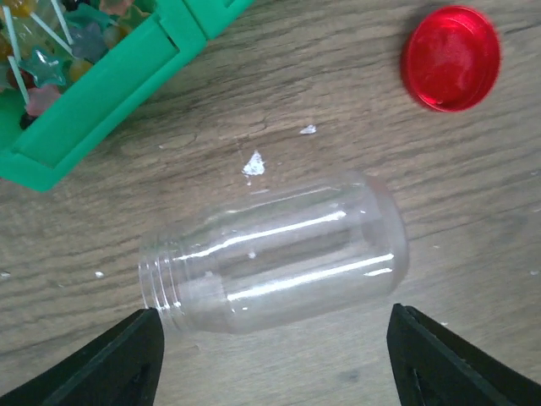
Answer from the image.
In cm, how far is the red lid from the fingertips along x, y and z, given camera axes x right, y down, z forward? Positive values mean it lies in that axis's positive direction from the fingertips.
(11.9, -13.7, 12.5)

